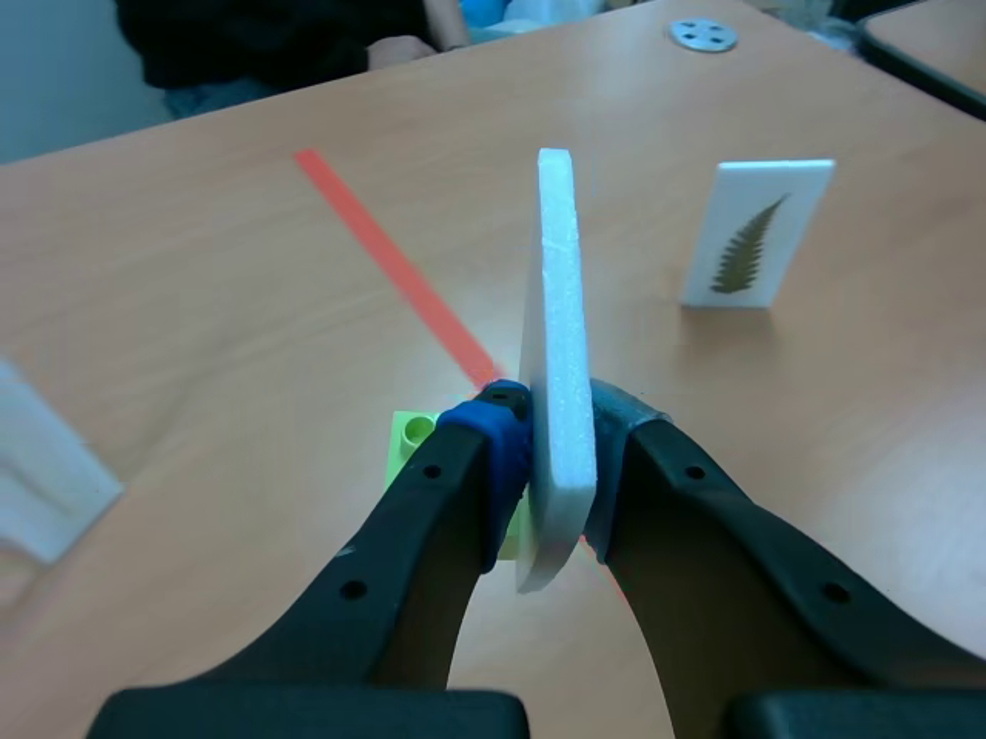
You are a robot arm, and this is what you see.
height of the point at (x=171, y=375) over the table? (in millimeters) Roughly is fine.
About 0 millimeters

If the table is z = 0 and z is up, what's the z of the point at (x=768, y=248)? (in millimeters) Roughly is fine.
About 43 millimeters

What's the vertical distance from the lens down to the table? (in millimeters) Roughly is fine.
About 295 millimeters

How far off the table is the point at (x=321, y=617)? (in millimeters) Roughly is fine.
About 227 millimeters

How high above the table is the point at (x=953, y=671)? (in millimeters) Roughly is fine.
About 236 millimeters

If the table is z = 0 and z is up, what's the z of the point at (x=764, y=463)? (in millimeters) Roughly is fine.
About 0 millimeters

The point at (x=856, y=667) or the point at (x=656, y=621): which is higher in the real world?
The point at (x=856, y=667)

